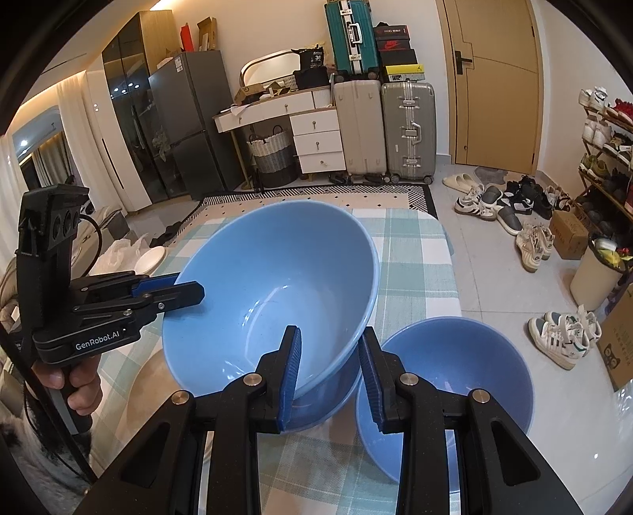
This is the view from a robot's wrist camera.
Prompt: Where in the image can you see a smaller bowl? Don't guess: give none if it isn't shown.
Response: (467, 372)

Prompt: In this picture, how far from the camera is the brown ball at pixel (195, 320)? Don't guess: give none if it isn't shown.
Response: none

